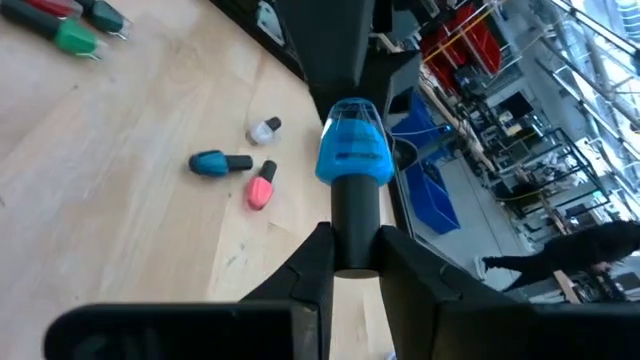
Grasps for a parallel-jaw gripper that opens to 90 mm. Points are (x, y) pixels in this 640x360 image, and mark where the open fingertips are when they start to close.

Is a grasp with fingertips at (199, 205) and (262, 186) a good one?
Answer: No

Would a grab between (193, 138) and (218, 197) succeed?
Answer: Yes

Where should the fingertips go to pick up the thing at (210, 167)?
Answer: [[210, 146], [229, 187]]

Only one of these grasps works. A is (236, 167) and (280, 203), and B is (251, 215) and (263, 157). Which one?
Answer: B

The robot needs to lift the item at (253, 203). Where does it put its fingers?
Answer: [[254, 215], [262, 158]]

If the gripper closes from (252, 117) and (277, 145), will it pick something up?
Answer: Yes

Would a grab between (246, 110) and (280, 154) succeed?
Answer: Yes

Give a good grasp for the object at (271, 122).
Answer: [[251, 117], [275, 147]]

